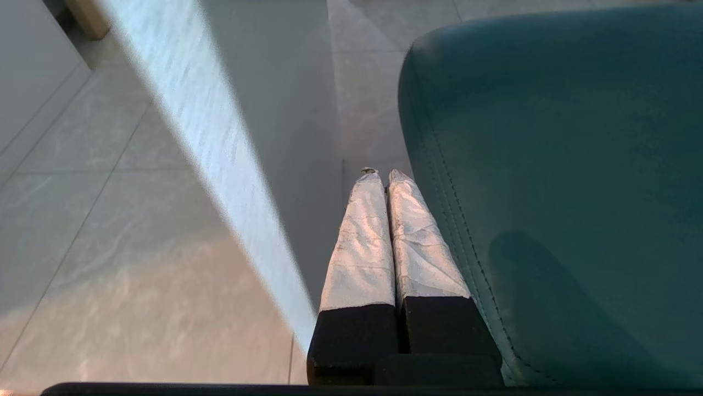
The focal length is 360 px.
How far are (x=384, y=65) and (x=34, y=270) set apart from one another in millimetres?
1260

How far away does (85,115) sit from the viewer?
1.272m

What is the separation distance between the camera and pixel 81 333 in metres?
0.785

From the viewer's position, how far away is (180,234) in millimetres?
933

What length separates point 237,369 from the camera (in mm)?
722

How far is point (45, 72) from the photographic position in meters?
1.228

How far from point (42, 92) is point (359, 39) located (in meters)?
1.178

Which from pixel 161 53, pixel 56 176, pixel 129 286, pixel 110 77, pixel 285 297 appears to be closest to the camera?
pixel 161 53

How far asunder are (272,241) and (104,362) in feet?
2.334

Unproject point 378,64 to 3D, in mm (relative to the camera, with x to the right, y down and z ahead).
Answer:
(100, -536, 1380)

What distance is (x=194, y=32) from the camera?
151mm

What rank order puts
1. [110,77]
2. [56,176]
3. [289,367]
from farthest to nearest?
1. [110,77]
2. [56,176]
3. [289,367]

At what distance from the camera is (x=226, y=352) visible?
29.30 inches

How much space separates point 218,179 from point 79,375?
2.550ft

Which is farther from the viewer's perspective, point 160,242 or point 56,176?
point 56,176

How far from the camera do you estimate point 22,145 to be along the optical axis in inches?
44.71

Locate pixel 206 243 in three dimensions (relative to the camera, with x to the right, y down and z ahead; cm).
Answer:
(-37.7, 10.5, 91.2)

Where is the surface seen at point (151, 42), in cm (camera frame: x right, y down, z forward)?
(-8.8, -7.0, 15.3)

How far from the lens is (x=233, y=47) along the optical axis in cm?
18.2

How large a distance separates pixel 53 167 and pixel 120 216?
1.188 feet

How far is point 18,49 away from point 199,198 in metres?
0.813

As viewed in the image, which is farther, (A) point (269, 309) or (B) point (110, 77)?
(B) point (110, 77)
